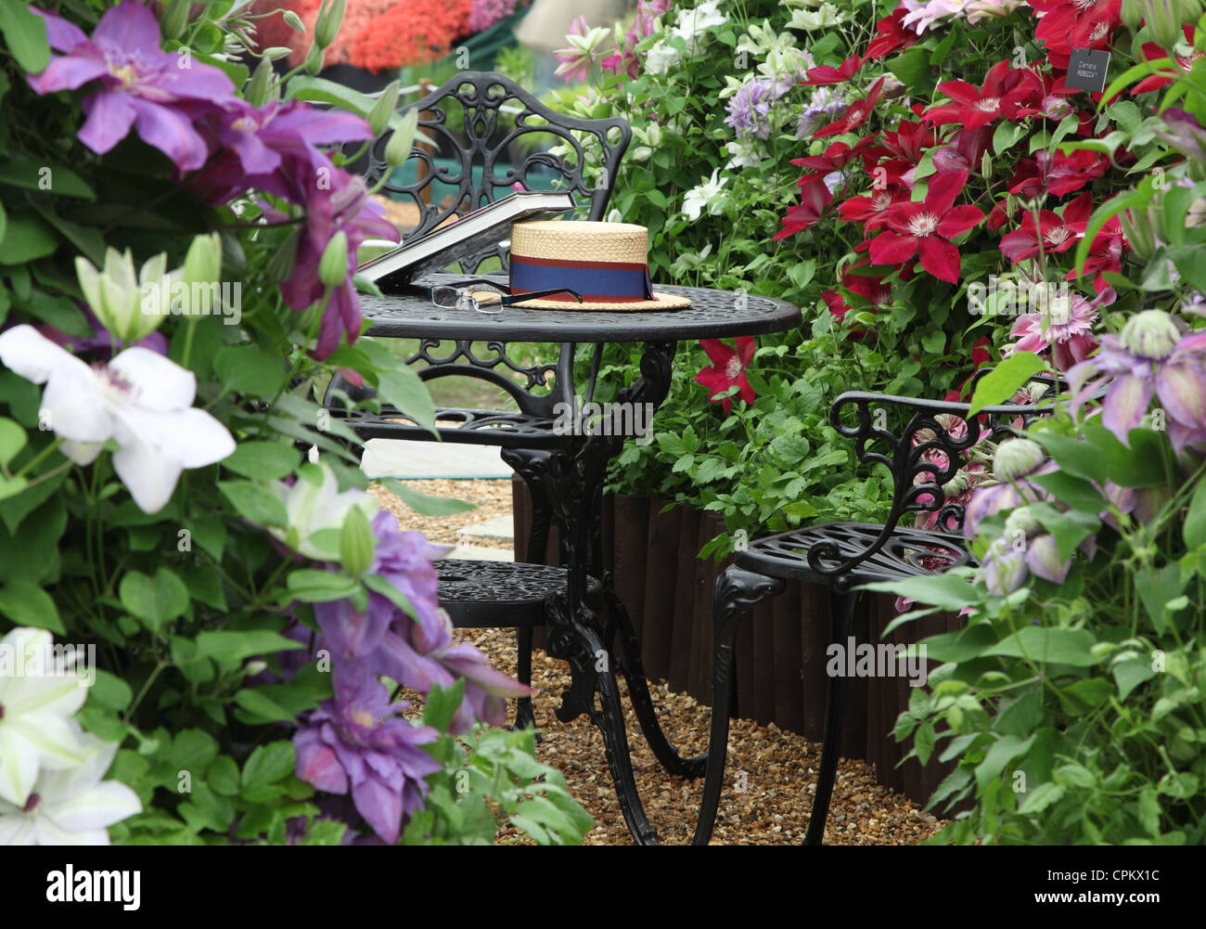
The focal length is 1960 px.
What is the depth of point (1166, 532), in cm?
170.4
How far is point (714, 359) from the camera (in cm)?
341.5
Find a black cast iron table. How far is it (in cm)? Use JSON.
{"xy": [587, 487], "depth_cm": 304.2}
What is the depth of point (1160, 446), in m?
1.690
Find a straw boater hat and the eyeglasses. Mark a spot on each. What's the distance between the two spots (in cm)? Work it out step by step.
Straw boater hat: at (585, 265), depth ≈ 279.6 cm
Eyeglasses: at (481, 297), depth ≈ 283.5 cm
Offset across the image ≈ 15.8 cm
Depth offset = 283.5 - 279.6 = 3.9 cm
Total distance = √(offset across the image² + depth offset²) = √(15.8² + 3.9²) = 16.3 cm
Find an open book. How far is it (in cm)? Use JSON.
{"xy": [465, 237], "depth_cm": 283.7}
